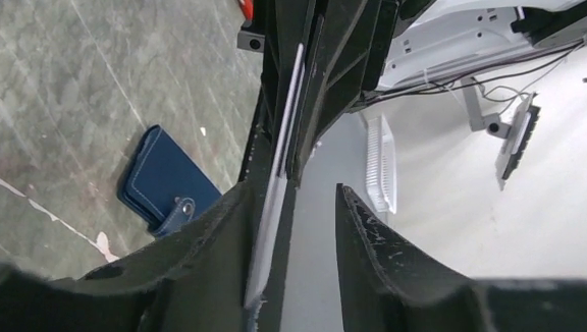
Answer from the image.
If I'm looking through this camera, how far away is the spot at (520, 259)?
Around 198.2cm
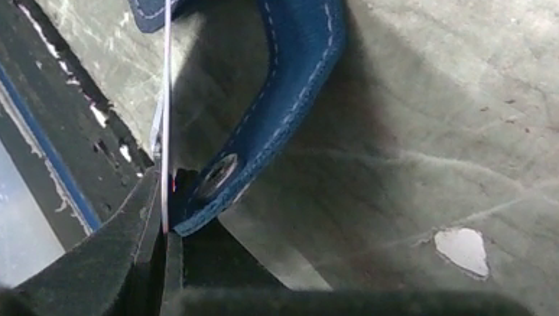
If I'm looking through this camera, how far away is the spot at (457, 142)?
Around 10.0cm
